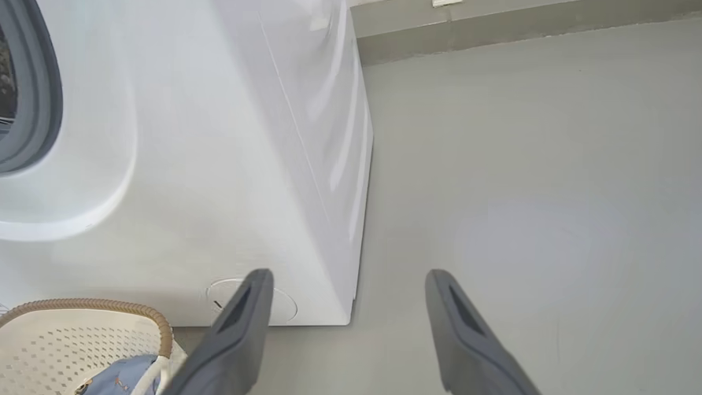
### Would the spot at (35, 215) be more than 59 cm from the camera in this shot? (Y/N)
N

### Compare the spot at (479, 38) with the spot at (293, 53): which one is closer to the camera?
the spot at (293, 53)

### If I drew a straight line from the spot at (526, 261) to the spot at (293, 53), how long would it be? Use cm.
roughly 36.5 cm

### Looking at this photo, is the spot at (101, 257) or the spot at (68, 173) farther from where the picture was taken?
the spot at (101, 257)

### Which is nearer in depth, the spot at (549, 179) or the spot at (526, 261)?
the spot at (526, 261)

